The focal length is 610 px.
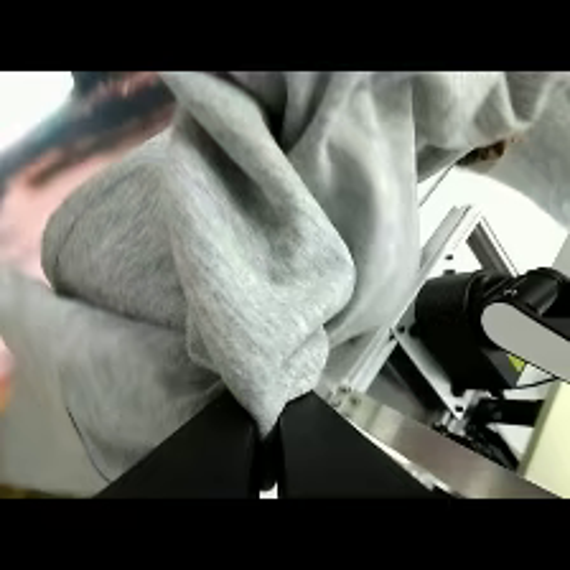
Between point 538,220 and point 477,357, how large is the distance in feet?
1.099

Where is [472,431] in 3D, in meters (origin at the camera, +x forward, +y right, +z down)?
(0.731, 0.247, 0.164)

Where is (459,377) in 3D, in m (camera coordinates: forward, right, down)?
(0.707, 0.224, 0.096)

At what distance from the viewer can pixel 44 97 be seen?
1.629ft

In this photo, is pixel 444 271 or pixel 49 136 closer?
pixel 49 136

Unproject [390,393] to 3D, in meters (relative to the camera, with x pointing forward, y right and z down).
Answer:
(0.675, 0.138, 0.109)

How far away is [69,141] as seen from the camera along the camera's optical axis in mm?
509

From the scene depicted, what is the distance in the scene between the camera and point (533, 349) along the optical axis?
588 mm

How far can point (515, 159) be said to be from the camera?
0.876m

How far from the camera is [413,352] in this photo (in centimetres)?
69.1

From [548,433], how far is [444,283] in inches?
10.55

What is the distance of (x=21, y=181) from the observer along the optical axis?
1.605 feet

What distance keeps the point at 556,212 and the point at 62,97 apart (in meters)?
0.738

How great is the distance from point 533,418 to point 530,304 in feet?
0.932

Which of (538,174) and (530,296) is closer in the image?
(530,296)

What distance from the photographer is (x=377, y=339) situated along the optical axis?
0.670m

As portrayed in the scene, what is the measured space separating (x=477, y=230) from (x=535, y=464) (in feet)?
0.995

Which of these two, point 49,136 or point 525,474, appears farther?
point 525,474

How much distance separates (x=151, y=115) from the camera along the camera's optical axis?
1.796ft

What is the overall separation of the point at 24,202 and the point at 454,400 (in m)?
0.514

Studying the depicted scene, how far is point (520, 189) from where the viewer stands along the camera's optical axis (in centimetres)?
87.6
